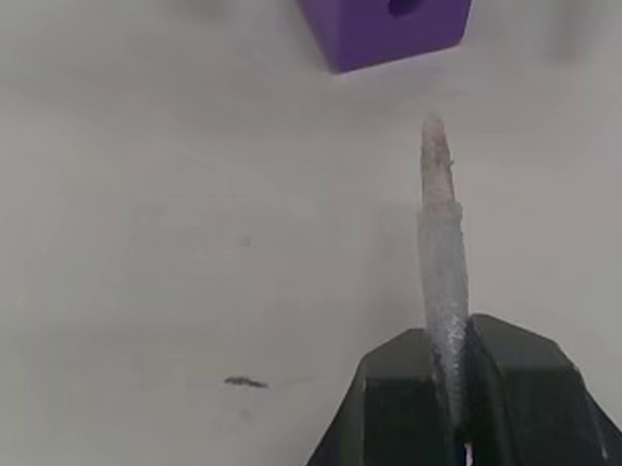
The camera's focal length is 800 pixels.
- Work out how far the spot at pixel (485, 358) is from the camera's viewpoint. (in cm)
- The camera is 7.8 cm from the spot at pixel (485, 358).
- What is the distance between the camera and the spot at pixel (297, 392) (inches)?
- About 4.5 in.
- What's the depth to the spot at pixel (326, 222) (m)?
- The depth is 0.131 m.
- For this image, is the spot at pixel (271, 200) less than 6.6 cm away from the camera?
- no
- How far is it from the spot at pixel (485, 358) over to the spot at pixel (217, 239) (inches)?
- roughly 2.4 in
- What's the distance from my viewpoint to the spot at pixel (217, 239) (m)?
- Estimated at 0.129 m.
